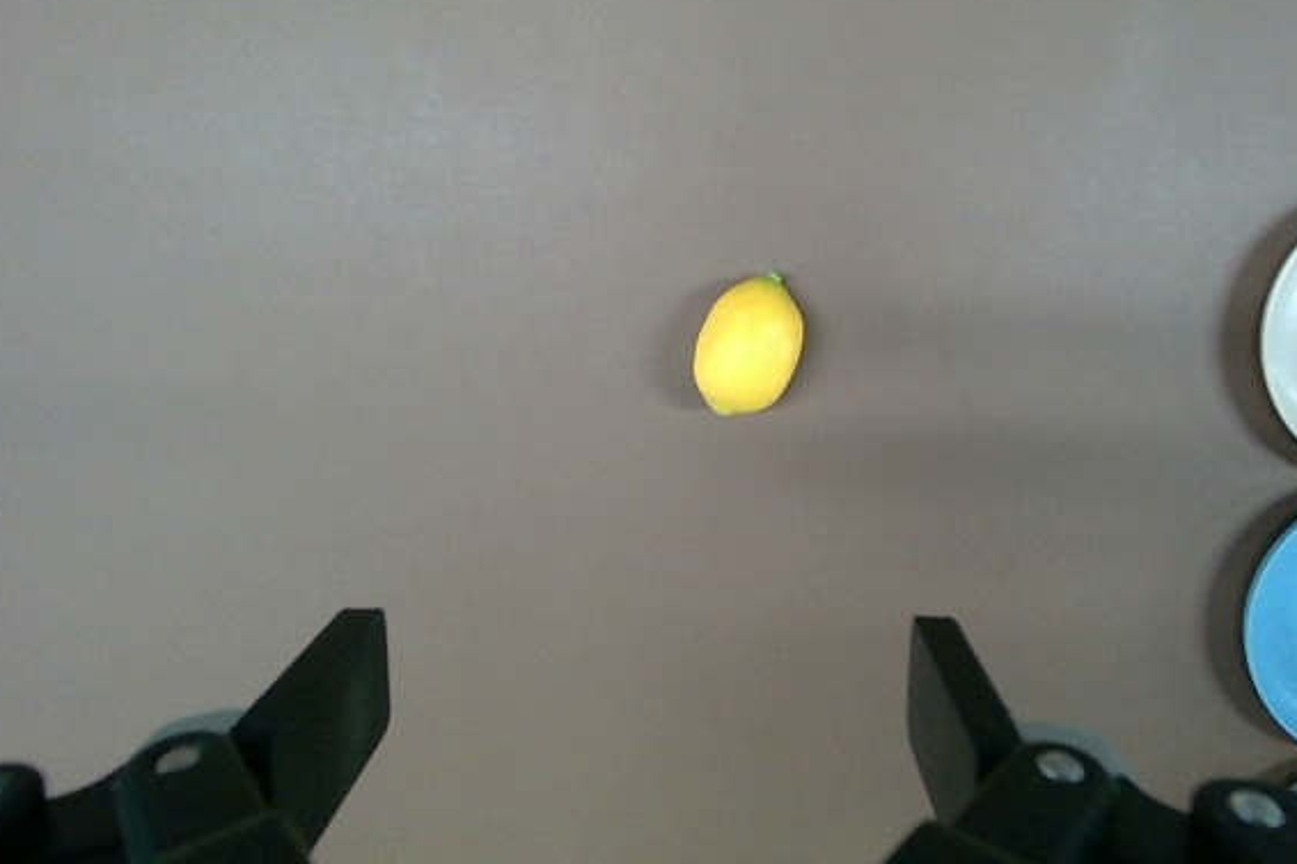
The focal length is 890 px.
Can the hand, opened 12 cm, get around the lemon at (748,354)? Return a boolean. -> true
the depth at the lemon at (748,354)? Answer in a sentence. -> The distance between the camera and the lemon at (748,354) comes out to 53.4 cm.
